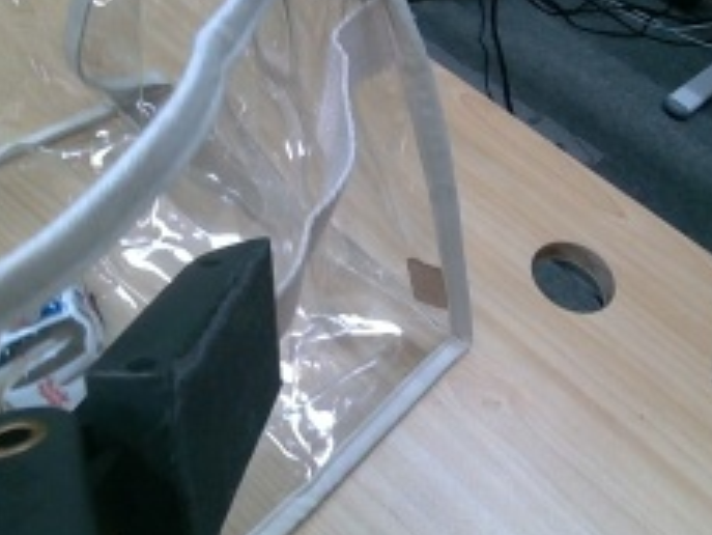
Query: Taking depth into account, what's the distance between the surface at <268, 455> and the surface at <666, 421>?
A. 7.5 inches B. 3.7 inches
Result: A. 7.5 inches
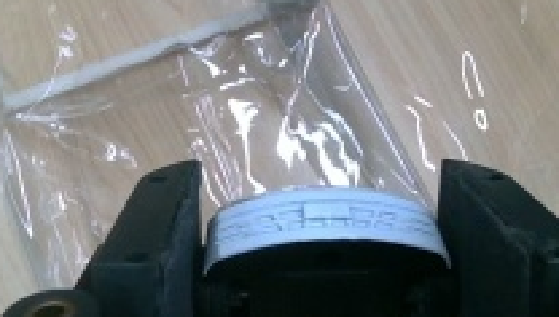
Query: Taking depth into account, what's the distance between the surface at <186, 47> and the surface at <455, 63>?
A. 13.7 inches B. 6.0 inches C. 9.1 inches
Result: B. 6.0 inches
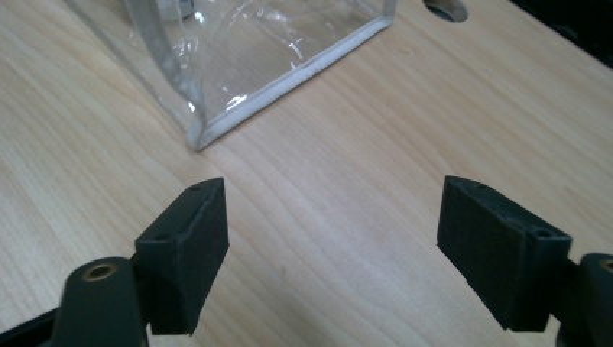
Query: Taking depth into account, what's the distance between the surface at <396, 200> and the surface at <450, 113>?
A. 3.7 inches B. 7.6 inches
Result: A. 3.7 inches
